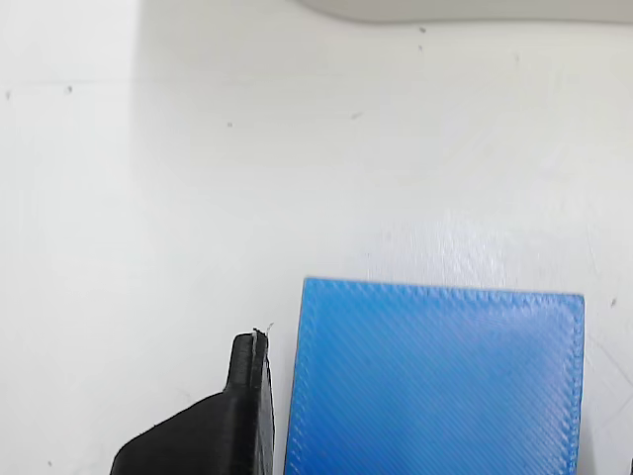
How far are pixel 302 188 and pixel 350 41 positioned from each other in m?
0.056

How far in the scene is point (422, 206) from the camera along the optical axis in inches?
7.92

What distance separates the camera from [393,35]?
0.222 metres

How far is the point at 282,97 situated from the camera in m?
0.216

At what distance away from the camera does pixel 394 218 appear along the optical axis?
0.201 metres

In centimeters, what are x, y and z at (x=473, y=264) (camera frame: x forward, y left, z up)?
(19.5, -4.0, -0.7)

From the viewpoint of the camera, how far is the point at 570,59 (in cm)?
21.6

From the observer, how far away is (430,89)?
8.42 inches

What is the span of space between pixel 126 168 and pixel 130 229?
21mm

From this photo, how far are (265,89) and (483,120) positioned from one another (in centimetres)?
7.1

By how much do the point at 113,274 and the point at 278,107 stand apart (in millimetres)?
74

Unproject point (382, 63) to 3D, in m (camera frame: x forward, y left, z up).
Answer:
(0.218, -0.016, 0.058)

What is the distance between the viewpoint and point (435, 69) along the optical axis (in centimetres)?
21.6

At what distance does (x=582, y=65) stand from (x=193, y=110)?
13.3 centimetres

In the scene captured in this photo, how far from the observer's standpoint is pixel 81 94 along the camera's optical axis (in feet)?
0.731

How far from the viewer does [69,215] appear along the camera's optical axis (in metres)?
0.208

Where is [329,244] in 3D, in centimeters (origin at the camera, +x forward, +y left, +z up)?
(19.9, 0.1, -0.1)

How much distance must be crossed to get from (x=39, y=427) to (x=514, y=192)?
165 mm
